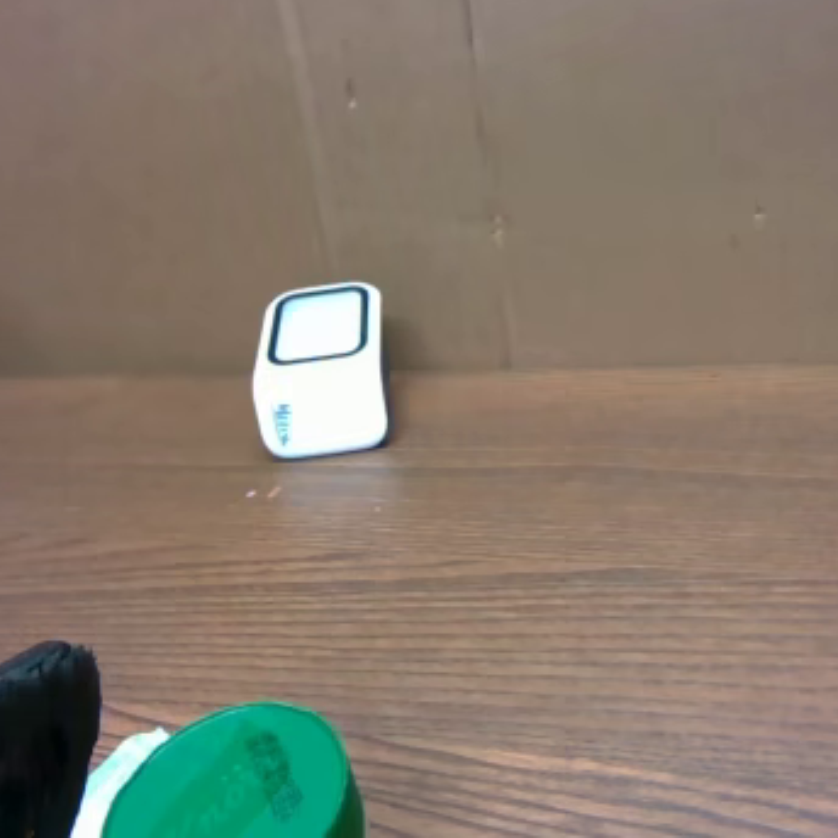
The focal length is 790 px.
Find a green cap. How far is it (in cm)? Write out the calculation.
Location: (247, 778)
Endpoints: (137, 771), (349, 771)
Size in the image = 349 - 137 = 212 px
Physical size ≈ 6.1 cm
Depth = focal length · physical size / size in the image = 790 · 6.1 / 212 = 22.7 cm
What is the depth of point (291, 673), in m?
0.36
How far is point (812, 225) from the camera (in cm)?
54.8
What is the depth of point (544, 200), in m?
0.59
